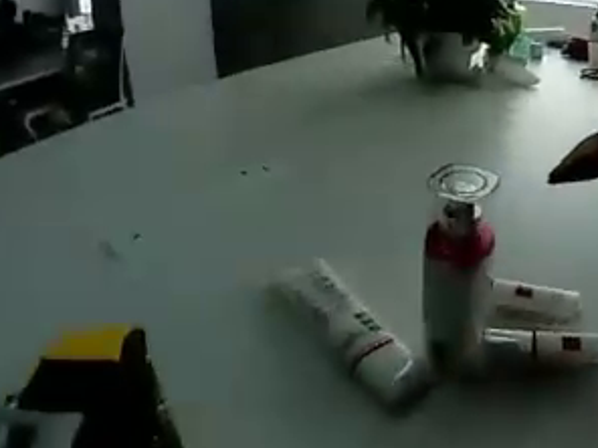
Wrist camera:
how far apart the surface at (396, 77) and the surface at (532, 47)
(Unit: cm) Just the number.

56.0

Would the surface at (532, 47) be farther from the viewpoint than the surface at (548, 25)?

no

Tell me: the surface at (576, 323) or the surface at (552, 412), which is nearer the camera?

surface at (552, 412)

